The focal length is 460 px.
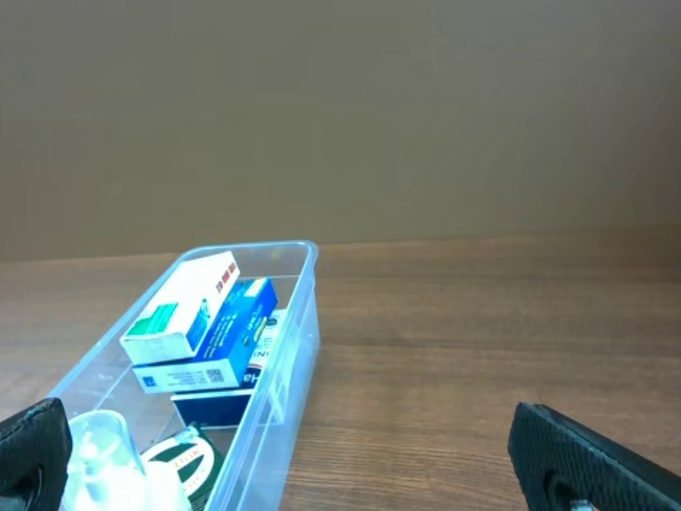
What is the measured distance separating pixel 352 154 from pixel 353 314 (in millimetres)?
213

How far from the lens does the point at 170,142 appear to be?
607mm

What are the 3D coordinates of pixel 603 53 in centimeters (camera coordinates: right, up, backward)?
(27.0, 20.8, -49.3)

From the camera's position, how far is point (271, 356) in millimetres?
279

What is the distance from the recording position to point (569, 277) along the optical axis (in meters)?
0.499

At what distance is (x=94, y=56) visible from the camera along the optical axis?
0.564 metres

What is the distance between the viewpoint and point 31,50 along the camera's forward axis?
571mm

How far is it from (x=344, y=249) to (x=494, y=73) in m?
0.275

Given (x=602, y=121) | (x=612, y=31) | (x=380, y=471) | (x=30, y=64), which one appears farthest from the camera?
(x=30, y=64)

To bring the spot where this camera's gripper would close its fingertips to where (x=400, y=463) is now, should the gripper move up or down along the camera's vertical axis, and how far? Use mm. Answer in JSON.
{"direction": "down", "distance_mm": 105}

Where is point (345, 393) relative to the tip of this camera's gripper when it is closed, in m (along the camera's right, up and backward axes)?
(0.012, -0.078, -0.282)

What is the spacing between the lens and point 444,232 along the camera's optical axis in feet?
2.015

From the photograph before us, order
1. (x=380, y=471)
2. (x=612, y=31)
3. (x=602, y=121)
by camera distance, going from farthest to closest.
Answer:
(x=602, y=121) → (x=612, y=31) → (x=380, y=471)

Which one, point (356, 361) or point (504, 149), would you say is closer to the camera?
point (356, 361)

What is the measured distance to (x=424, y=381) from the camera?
15.00 inches

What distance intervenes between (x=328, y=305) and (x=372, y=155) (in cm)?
20.2

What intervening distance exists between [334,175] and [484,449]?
38.1 centimetres

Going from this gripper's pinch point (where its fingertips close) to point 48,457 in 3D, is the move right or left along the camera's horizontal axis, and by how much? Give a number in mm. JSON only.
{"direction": "left", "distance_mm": 47}

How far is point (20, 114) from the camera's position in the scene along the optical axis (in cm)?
61.8

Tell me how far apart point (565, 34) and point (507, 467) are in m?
0.426

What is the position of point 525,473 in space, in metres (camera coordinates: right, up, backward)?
(0.037, -0.043, -0.094)

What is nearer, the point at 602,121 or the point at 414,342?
the point at 414,342

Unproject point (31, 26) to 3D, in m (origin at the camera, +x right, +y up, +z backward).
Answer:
(-0.397, 0.296, -0.556)

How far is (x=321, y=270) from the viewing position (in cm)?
57.8

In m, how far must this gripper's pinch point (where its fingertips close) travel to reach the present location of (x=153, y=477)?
0.140

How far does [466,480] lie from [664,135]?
446mm
